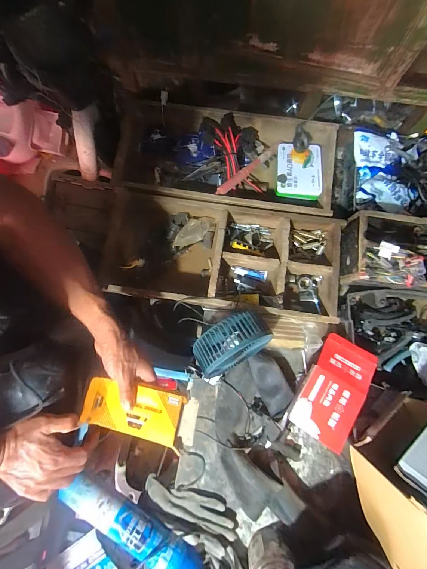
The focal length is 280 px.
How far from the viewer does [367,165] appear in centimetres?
65.5

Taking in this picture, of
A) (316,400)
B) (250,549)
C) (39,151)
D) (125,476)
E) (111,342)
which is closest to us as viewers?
(111,342)

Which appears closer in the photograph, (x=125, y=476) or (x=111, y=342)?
(x=111, y=342)

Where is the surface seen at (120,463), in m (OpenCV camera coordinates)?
(-0.277, 0.522, 0.894)

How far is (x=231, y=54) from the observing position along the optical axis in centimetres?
53.2

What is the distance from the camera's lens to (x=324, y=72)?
1.734 ft

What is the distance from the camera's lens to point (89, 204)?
853 mm

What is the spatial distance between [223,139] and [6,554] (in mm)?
968

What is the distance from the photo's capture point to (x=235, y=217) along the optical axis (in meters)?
0.684

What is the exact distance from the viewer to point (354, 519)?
61.8 cm

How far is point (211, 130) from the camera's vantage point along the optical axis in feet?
2.235

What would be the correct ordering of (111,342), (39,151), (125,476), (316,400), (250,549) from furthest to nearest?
1. (39,151)
2. (125,476)
3. (250,549)
4. (316,400)
5. (111,342)

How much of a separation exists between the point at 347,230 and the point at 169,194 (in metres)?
0.438

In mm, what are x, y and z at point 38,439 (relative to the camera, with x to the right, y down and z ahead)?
(-256, 221, 439)

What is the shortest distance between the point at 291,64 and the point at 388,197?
1.244 feet

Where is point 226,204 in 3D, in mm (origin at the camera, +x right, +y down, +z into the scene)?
(31, -197, 636)

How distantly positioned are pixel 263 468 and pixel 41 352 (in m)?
0.521

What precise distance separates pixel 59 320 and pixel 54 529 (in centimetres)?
48.6

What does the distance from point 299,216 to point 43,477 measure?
0.668m

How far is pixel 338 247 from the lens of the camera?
0.622 metres

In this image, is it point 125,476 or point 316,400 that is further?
point 125,476

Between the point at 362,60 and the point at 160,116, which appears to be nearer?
the point at 362,60

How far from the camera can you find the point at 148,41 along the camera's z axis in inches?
21.04
